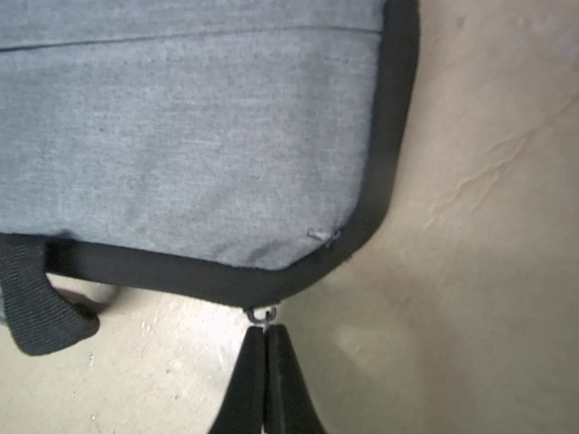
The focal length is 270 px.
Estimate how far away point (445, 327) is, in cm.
8.9
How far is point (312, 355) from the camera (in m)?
0.101
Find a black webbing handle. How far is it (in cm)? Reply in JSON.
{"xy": [48, 323], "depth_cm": 11.8}
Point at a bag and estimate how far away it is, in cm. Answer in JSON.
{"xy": [147, 118], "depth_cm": 9.6}
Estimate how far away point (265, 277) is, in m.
0.099
